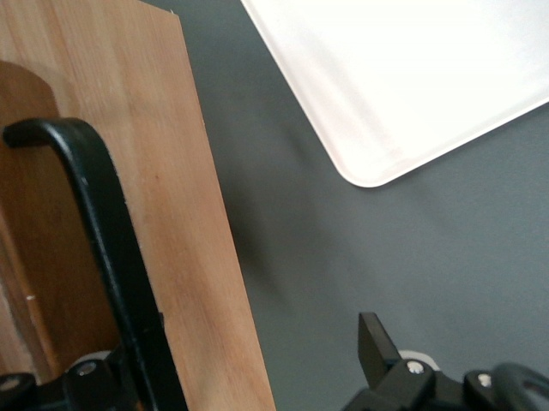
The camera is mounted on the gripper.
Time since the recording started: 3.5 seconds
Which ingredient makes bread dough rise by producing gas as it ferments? Yeast
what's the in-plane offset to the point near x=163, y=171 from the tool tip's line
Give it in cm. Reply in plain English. Needs 5.1 cm left and 6.8 cm up to point at the point near x=163, y=171.
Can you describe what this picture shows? A wooden object with a black handle-like bar and a white, round-cornered object sit on a grey surface, with black gripper parts at the bottom edge.
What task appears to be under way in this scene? Unclear; possibly handling the wooden object
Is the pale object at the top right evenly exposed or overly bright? Overly bright
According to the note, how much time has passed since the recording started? 3.5 seconds
